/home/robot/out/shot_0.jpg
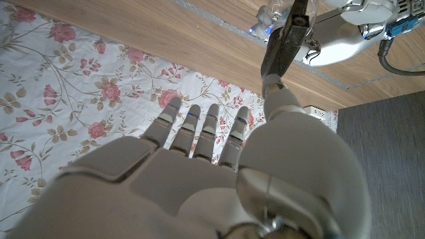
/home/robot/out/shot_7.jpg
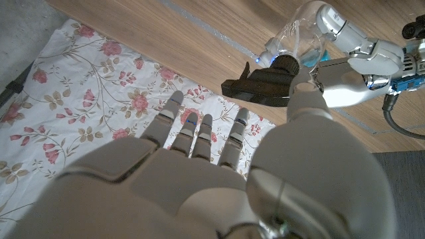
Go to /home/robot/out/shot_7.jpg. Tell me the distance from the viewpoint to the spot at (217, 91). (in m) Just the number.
0.64
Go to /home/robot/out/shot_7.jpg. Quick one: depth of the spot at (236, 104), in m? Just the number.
0.70
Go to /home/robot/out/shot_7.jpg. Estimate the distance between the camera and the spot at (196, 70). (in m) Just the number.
0.55
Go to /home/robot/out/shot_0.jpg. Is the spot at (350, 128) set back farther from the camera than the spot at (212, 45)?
Yes
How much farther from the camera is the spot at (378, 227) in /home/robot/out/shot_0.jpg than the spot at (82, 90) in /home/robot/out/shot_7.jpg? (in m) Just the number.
0.95
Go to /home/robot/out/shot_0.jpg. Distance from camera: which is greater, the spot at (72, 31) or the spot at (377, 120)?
spot at (377, 120)
